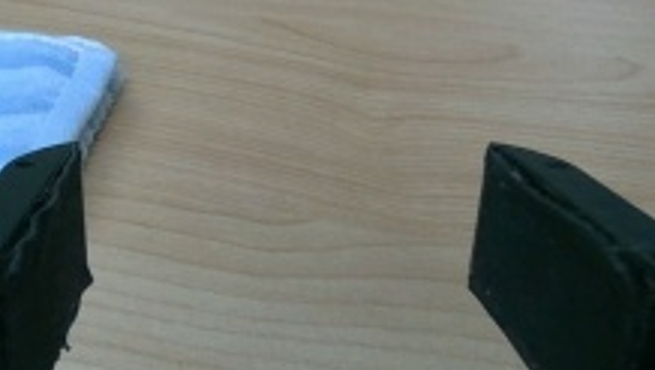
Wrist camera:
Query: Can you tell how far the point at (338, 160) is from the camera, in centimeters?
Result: Roughly 21.7 centimeters.
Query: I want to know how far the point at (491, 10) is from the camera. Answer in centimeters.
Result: Roughly 27.2 centimeters from the viewpoint.
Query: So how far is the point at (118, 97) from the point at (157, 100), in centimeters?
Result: Somewhere around 1.5 centimeters.
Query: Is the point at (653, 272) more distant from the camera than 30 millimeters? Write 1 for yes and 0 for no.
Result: 1
